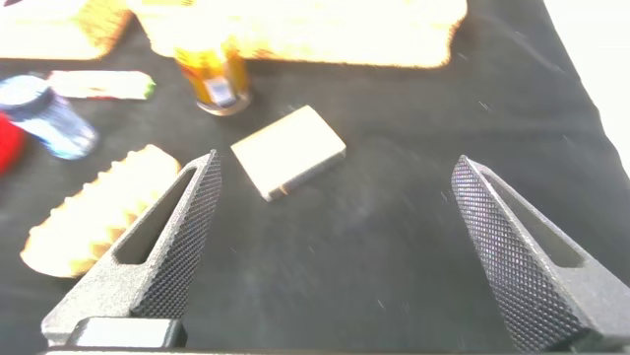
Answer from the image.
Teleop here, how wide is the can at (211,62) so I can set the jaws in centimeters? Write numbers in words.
six centimetres
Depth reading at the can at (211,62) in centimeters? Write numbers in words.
thirty-two centimetres
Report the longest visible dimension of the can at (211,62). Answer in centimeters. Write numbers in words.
nine centimetres
